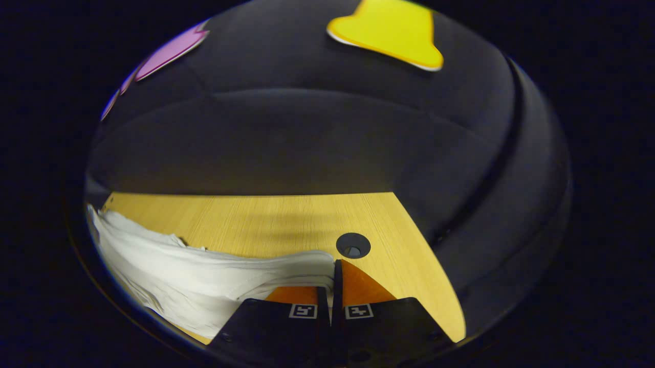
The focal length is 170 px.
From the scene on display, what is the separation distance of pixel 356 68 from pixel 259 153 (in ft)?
0.62

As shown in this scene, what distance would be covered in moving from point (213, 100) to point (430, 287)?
0.42 m

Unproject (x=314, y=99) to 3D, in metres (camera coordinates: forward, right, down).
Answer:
(0.172, -0.017, -0.123)

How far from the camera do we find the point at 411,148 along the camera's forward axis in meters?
0.26

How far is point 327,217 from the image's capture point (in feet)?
0.91

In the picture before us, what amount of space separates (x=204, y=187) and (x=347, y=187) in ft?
0.94

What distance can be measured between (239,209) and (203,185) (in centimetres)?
9.7

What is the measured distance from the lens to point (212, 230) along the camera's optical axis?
217 mm

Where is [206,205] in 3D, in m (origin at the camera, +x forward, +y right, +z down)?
(0.260, -0.240, 0.039)

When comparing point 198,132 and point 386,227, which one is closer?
point 198,132

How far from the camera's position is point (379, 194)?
1.123 feet

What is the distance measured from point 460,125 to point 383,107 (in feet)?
0.58

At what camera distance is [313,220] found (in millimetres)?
270

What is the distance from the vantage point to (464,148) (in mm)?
244

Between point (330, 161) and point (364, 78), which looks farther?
point (330, 161)

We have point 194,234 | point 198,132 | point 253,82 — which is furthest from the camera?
point 194,234

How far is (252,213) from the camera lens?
0.866ft

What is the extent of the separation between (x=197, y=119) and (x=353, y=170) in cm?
26.8

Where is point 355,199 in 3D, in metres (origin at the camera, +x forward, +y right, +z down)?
(0.324, 0.055, 0.025)

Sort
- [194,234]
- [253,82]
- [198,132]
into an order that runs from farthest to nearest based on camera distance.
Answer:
[194,234] → [198,132] → [253,82]

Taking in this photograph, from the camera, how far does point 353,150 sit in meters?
0.25

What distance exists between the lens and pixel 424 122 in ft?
0.70

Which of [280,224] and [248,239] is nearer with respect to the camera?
[248,239]
